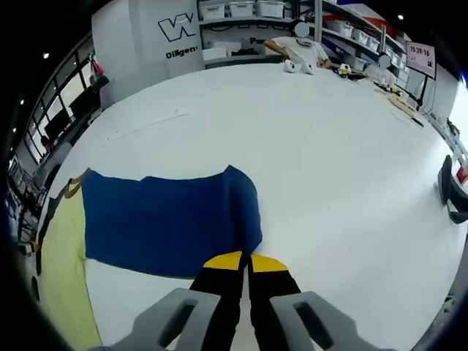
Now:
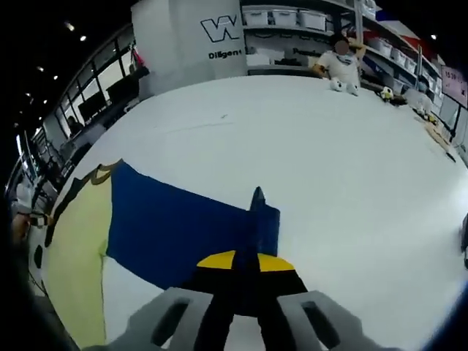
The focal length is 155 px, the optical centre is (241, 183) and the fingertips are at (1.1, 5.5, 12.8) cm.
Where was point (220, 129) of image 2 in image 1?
[182, 121]
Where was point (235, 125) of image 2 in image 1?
[195, 115]
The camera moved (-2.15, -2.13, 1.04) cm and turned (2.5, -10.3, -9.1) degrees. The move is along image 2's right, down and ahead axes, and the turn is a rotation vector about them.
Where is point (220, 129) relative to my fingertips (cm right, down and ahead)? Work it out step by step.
Same point in image 1: (182, 121)
Lens distortion: too large to triangulate
Estimated depth ≈ 29.8 cm
Right of the camera ≈ -4.4 cm
Down from the camera ≈ -10.8 cm
From the fingertips = (right, down, depth) - fingertips = (-4.4, -10.8, 29.8) - (1.1, 5.5, 12.8) = (-5.5, -16.3, 17.0) cm
Is that point where the fingertips would close? no
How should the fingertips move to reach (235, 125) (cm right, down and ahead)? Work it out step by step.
Same point in image 1: (195, 115)
Lens distortion: small
Corrected for the turn = (195, 115) rotated by (-2.5, 10.3, 9.1) degrees = (235, 121)
Shift in y = 121 - 125 = -4 px, too small to triangulate
Estimated depth ≈ 30.3 cm
Right of the camera ≈ -1.4 cm
Down from the camera ≈ -11.9 cm
From the fingertips = (right, down, depth) - fingertips = (-1.4, -11.9, 30.3) - (1.1, 5.5, 12.8) = (-2.5, -17.4, 17.5) cm
Is that point where the fingertips would close? no
